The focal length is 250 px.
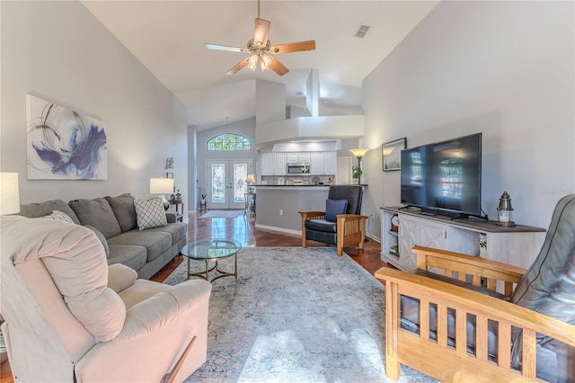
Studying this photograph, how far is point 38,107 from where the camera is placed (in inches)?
91.8

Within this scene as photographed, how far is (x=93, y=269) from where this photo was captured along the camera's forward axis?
0.86m

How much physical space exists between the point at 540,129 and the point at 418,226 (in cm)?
127

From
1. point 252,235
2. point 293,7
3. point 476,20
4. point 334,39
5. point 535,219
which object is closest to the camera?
point 535,219

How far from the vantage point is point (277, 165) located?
7699 mm

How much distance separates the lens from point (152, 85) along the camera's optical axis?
15.5 feet

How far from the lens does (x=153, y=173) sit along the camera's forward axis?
490cm

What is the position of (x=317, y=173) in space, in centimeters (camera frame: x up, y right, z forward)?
(57, 93, 761)

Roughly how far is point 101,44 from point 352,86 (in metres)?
4.69

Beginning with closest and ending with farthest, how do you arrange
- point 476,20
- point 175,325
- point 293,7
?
point 175,325 < point 476,20 < point 293,7

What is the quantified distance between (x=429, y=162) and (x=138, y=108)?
4555 millimetres

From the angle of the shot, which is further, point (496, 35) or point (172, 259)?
point (172, 259)

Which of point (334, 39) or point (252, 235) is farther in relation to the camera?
point (252, 235)

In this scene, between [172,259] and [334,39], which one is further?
[334,39]

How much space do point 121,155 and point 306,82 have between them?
13.7ft

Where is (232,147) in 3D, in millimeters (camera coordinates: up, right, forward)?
(1828, -2318, 10359)

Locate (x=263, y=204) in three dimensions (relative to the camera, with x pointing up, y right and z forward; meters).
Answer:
(-0.31, -0.57, 5.89)

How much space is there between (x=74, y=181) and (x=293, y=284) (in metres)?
2.75

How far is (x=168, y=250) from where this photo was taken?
3070mm

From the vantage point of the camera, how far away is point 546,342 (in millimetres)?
1019

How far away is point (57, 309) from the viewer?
2.73ft

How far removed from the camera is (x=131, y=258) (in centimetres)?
221

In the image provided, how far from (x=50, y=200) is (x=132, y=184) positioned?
1.60m
